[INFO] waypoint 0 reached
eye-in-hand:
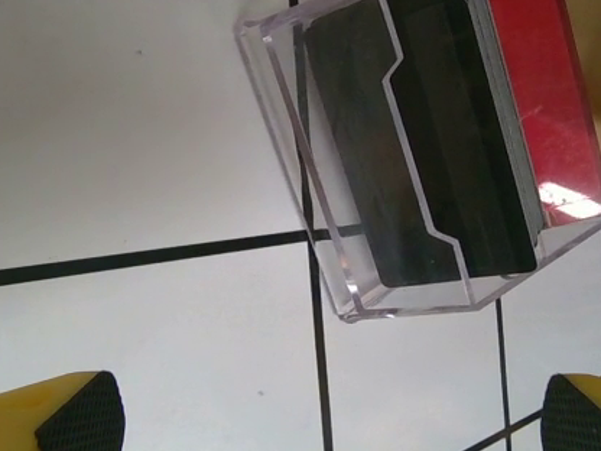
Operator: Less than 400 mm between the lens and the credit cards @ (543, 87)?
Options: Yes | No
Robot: Yes
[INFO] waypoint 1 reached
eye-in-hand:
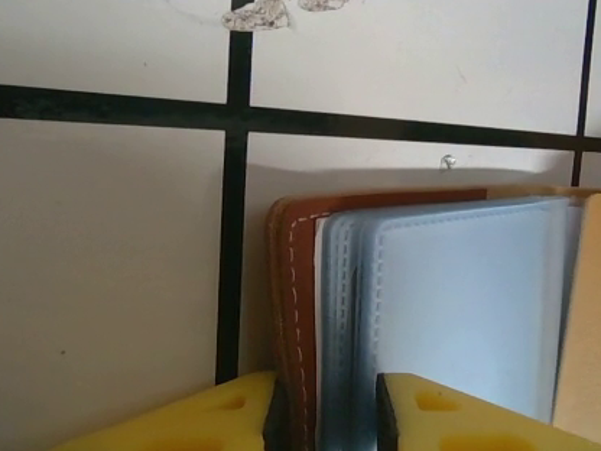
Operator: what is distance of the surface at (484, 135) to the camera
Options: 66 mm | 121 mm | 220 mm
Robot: 121 mm
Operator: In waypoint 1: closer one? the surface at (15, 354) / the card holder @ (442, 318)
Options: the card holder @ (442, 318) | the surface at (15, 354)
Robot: the surface at (15, 354)
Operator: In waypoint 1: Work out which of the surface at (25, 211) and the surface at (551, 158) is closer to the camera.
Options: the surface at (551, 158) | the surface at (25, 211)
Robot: the surface at (25, 211)
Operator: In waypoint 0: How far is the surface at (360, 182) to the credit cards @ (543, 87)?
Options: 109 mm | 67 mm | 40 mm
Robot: 67 mm
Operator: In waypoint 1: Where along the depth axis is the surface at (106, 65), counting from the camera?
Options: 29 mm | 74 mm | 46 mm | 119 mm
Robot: 74 mm
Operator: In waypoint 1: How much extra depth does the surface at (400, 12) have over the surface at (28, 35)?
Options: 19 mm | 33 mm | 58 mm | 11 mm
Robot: 33 mm
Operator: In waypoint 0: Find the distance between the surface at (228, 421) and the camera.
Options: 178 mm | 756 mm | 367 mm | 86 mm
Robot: 178 mm
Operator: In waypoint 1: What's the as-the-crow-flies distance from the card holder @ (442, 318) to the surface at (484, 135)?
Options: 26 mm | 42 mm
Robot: 42 mm
